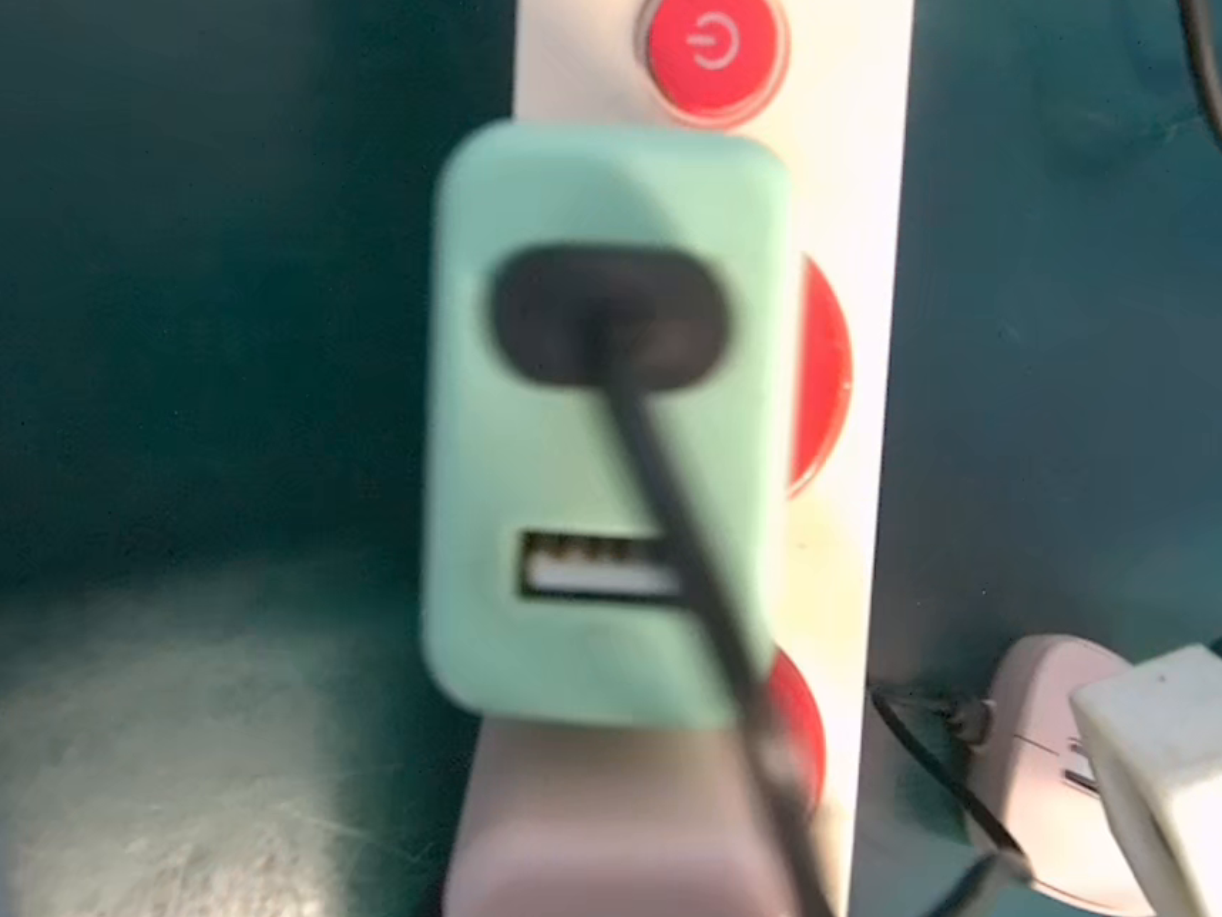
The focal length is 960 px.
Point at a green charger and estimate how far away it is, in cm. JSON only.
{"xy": [637, 217], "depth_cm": 6.9}
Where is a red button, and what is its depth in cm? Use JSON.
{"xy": [712, 27], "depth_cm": 9.8}
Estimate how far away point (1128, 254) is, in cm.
28.7
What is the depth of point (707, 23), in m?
0.098
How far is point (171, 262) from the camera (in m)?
0.116
